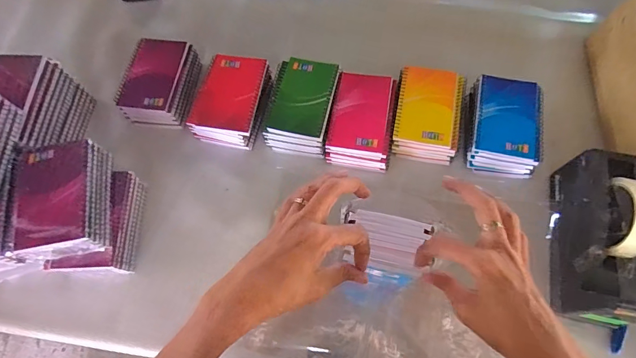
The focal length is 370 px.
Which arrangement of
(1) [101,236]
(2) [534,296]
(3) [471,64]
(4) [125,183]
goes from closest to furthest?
1. (2) [534,296]
2. (1) [101,236]
3. (4) [125,183]
4. (3) [471,64]

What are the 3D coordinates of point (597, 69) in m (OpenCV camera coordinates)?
(0.427, -0.168, 0.573)

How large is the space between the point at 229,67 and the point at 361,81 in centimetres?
19.9

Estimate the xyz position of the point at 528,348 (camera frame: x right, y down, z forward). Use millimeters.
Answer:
(157, 126, 279)

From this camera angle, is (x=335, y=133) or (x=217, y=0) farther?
(x=217, y=0)

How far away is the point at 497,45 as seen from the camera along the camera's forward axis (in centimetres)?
61.9

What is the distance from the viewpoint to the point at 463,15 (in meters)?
0.661

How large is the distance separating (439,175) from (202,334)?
39.9 centimetres

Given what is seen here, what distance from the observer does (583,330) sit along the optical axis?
1.520ft

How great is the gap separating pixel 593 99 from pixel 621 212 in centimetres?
22.8

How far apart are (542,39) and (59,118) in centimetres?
74.6

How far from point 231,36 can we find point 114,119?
0.234 metres

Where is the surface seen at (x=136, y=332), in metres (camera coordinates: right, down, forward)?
(-0.238, 0.201, 0.492)

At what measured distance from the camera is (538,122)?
0.527 m

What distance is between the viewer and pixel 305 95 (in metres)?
0.553

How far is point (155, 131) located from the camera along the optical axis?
0.580m

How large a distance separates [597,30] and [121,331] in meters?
0.821

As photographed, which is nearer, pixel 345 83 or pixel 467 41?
pixel 345 83

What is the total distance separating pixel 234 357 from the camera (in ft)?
1.574

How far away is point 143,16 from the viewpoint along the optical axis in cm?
64.9

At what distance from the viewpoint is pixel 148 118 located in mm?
570

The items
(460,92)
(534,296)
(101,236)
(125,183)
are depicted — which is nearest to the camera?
(534,296)
